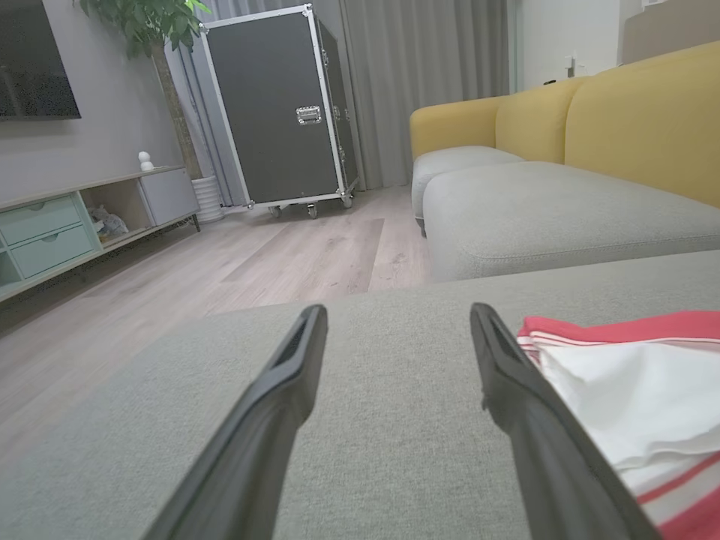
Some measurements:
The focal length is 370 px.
Looking at this photo, is point (475,400) farther from the camera than point (109,162)?
=> No
Distance of point (155,208) from the lens in feet? No need to be exact.
=> 8 ft
distance camera point (379,123)
(in feet) No need to be exact.
=> 12 ft
